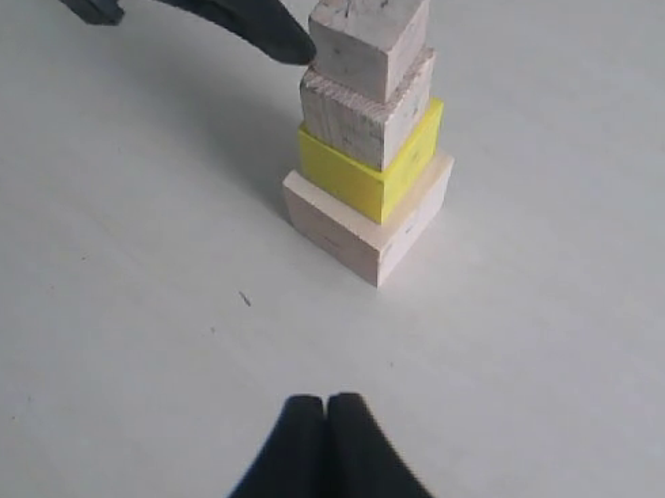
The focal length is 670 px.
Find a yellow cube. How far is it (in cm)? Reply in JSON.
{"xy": [371, 190], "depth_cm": 38.1}
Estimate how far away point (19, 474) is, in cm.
46.4
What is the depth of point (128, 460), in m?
0.461
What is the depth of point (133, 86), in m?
0.568
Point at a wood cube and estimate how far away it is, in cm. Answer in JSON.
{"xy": [368, 21], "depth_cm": 28.9}
